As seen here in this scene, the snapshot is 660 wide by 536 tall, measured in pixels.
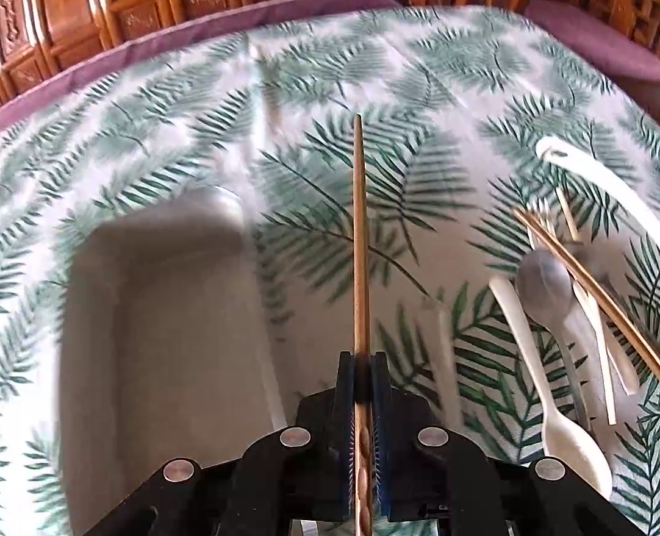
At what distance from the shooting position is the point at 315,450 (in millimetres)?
77

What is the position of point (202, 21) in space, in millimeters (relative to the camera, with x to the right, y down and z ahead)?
(-386, -711, 877)

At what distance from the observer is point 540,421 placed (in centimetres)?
17.5

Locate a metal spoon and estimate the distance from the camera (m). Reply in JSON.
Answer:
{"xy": [546, 291], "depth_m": 0.211}

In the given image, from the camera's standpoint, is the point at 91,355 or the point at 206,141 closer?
the point at 91,355

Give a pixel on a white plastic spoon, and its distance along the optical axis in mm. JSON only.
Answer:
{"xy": [573, 448], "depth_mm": 159}

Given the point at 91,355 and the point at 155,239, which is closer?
the point at 91,355

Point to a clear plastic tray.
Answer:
[167, 319]

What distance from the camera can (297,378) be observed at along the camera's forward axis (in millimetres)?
205

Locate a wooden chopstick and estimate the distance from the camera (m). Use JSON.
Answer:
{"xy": [360, 245], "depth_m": 0.160}

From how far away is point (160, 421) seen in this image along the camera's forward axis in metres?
0.19

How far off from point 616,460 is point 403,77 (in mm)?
408

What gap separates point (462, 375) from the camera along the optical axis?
7.74 inches

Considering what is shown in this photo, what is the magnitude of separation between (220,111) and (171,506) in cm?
38.2

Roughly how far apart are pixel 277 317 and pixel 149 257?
0.10m

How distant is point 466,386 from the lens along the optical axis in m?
0.19

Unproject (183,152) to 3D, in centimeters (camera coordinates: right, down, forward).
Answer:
(-14.1, -10.9, 32.9)

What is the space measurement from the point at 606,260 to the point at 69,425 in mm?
366

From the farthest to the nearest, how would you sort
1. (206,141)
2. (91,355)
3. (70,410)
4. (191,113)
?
(191,113)
(206,141)
(91,355)
(70,410)

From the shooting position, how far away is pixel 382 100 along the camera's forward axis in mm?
350

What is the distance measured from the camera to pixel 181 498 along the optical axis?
59 mm
